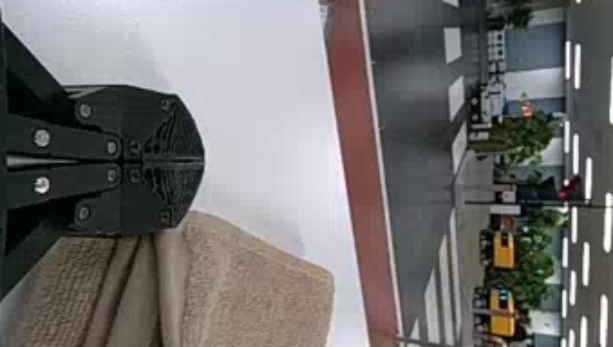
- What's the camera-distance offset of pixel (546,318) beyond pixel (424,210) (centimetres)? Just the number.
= 614
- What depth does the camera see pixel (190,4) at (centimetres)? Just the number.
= 23
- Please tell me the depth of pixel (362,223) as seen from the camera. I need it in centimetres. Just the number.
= 293
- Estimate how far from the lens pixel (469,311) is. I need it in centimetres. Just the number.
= 714
